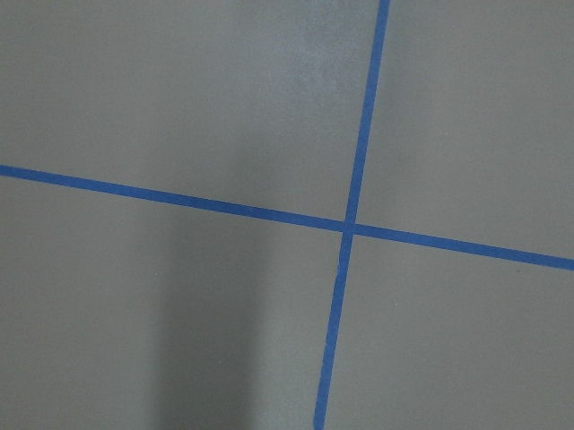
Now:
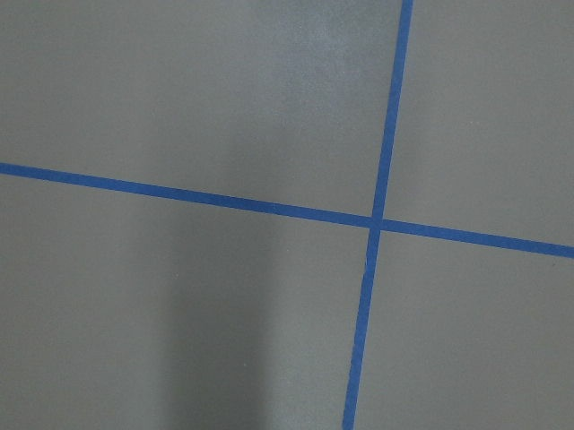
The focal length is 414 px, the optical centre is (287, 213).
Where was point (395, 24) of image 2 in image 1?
[369, 39]
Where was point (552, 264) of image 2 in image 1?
[517, 270]
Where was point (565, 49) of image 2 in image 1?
[531, 65]
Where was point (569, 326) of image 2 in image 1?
[533, 329]
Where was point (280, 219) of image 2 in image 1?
[257, 222]
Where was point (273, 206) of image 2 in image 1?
[250, 210]
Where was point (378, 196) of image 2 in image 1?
[352, 202]
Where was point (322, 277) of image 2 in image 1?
[296, 278]
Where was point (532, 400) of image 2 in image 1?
[497, 401]
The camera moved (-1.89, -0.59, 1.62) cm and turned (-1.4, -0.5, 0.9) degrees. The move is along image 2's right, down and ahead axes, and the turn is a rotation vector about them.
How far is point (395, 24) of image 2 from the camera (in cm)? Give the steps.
Match in image 1: (369, 39)
Lens distortion: small
With the camera's turn undone = (369, 39) rotated by (1.4, 0.5, -0.9) degrees = (371, 25)
Disparity in x = 371 − 395 = -24 px
Pixels from centre = 371 − 287 = 84 px
Depth = (focal length × move right − pixels from centre × move ahead) ÷ disparity = (414 × (-1.89) − 84 × 1.62) ÷ (-24) = (-782.46 − 136.08) ÷ (-24) = -918.54 ÷ (-24) = 38.3 cm
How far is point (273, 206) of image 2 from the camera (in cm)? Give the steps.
Match in image 1: (250, 210)
Lens distortion: small
With the camera's turn undone = (250, 210) rotated by (1.4, 0.5, -0.9) degrees = (254, 200)
Disparity in x = 254 − 273 = -19 px
Pixels from centre = 254 − 287 = -33 px
Depth = (focal length × move right − pixels from centre × move ahead) ÷ disparity = (414 × (-1.89) − (-33) × 1.62) ÷ (-19) = (-782.46 − (-53.46)) ÷ (-19) = -729 ÷ (-19) = 38.4 cm
